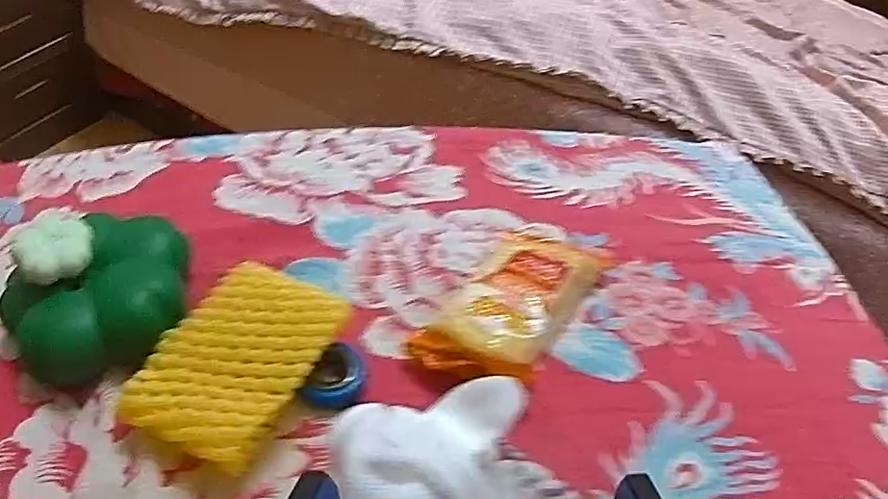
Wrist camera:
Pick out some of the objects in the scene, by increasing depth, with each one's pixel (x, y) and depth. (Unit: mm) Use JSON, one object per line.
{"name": "yellow sponge", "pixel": [214, 386], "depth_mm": 186}
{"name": "blue tape roll", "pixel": [338, 380], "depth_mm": 213}
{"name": "orange snack packet", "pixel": [515, 306], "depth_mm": 230}

